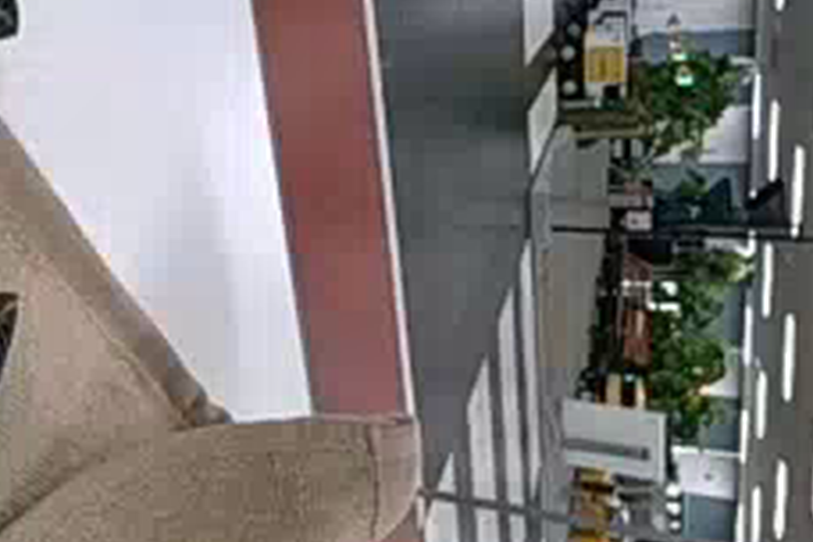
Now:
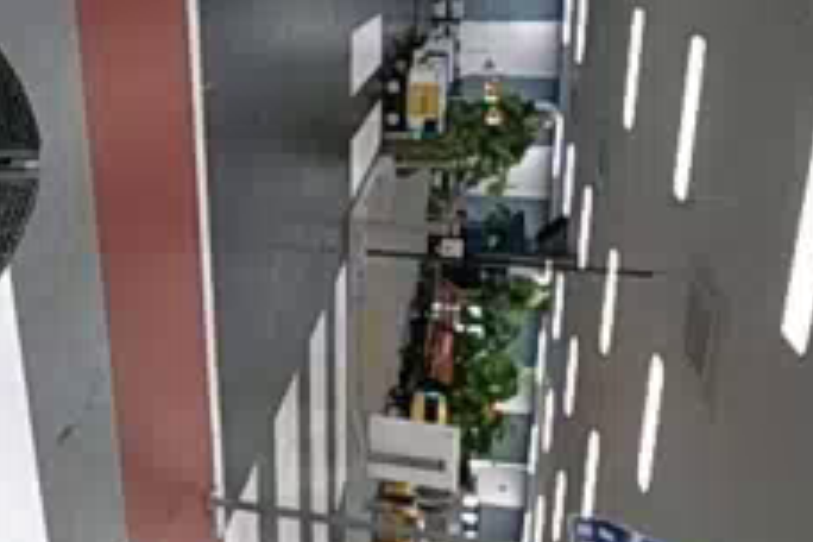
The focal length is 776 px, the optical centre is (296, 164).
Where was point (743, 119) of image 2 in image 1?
out of view
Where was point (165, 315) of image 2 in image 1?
[357, 303]
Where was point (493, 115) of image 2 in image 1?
[684, 75]
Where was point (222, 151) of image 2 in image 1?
[402, 132]
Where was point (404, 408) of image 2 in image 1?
[598, 392]
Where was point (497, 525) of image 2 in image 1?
[705, 516]
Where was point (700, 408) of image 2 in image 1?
out of view
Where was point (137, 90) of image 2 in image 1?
[317, 75]
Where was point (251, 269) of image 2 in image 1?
[436, 252]
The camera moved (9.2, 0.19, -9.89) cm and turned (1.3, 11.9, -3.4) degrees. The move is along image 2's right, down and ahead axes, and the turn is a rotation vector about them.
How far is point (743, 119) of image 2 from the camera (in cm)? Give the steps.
Same point in image 1: out of view, so can't triangulate
Depth ~ 477.3 cm
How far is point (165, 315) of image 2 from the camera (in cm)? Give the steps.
Same point in image 1: (357, 303)
Lens distortion: small
With the camera's turn undone = (357, 303) rotated by (-1.3, -11.9, 3.4) degrees = (186, 321)
Shift in x = 186 - 165 = 21 px
Pixels from centre = 186 - 296 = -110 px
Depth = (focal length * move right - pixels from centre * move ahead) / shift = (776 * 9.2 - (-110) * (-9.89)) / 21 = (7139.2 - 1087.9) / 21 = 6051.3 / 21 = 288.2 cm
